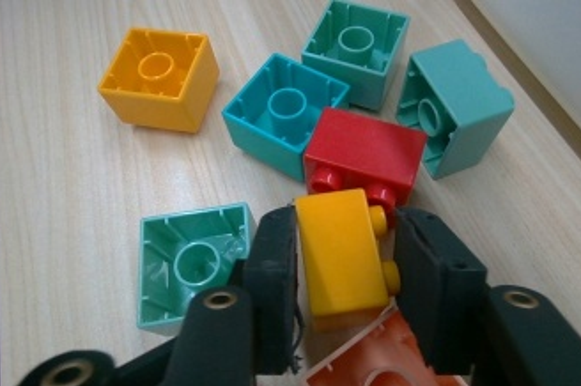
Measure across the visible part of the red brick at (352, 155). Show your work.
True size ~ 3.1 cm
Endpoints: (312, 138), (412, 182)
Apparent size = sqrt((412 - 312)**2 + (182 - 138)**2) = 109 px
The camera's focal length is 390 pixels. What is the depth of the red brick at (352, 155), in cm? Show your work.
Distance from the camera = focal length * true size / apparent size = 390 * 3.1 / 109 = 11.1 cm
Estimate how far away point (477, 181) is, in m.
0.14
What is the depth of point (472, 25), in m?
0.17
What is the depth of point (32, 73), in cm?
16.9
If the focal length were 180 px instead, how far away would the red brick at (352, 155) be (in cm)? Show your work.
Distance from the camera = focal length * true size / apparent size = 180 * 3.1 / 109 = 5.1 cm
